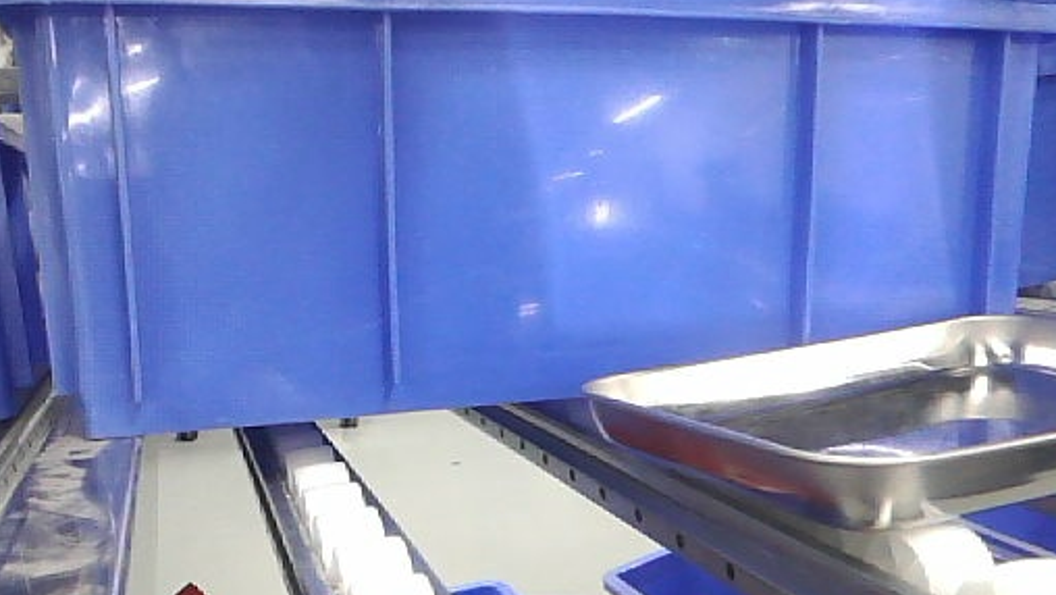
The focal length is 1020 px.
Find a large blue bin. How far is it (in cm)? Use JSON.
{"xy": [526, 188], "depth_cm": 42.9}
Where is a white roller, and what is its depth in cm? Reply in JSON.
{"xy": [1017, 585], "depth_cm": 27.3}
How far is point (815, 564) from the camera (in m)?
0.32
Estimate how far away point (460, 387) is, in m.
0.44
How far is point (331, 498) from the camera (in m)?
0.41
